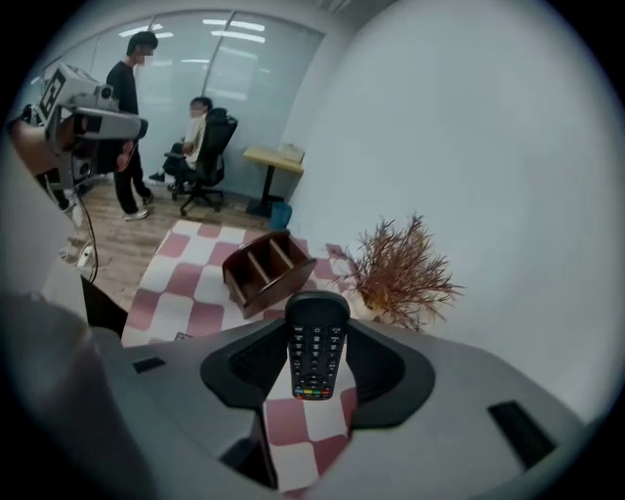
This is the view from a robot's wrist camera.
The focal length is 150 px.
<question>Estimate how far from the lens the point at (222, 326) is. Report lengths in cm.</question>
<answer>Estimated at 23.2 centimeters.</answer>
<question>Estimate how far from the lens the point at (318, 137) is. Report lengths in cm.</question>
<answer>Estimated at 113.0 centimeters.</answer>
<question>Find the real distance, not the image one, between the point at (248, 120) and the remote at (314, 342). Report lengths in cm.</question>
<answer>Straight line: 215.2 centimeters.</answer>
